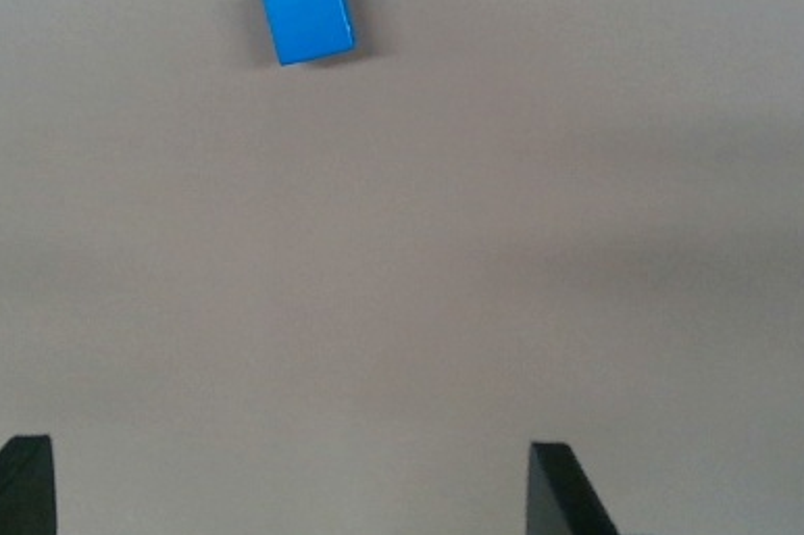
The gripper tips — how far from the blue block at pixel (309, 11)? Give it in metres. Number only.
0.382

